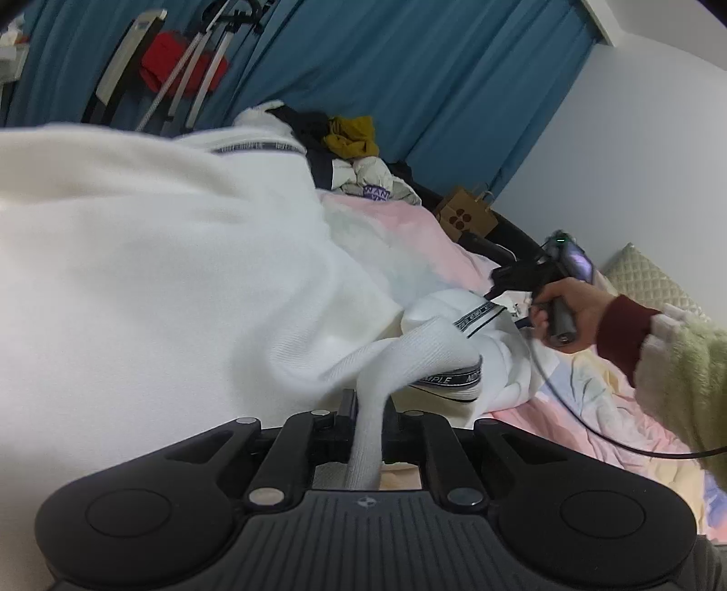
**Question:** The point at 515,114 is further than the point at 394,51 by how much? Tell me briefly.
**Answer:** Estimated 1.4 feet.

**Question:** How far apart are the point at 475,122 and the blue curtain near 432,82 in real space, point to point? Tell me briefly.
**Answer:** About 1.3 feet, straight-line.

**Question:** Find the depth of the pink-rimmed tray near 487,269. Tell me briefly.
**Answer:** I don't see any pink-rimmed tray in this image.

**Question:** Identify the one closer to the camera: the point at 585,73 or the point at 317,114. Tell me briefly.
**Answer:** The point at 317,114 is the nearer one.

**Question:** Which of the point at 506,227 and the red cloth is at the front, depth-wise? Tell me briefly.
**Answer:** The red cloth is in front.

